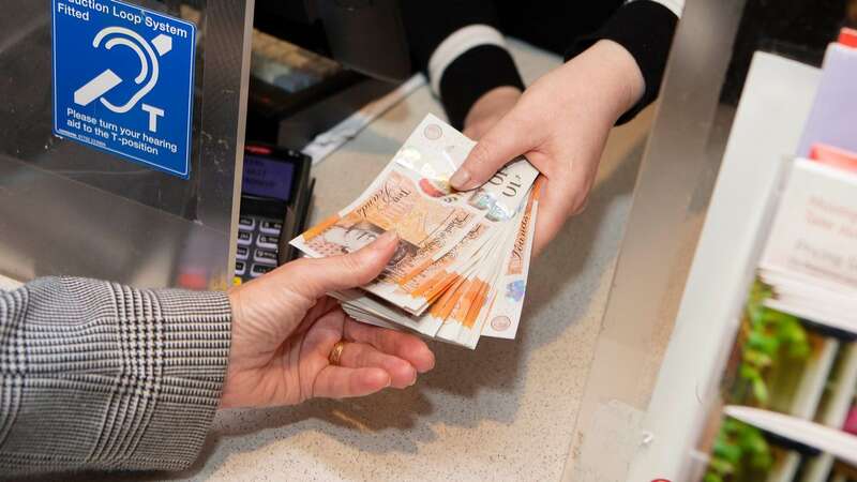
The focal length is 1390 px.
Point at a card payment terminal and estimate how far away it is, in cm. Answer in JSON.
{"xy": [271, 208], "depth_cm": 111.8}
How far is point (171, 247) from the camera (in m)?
1.033
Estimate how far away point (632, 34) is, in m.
1.127
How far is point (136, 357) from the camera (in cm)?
89.2
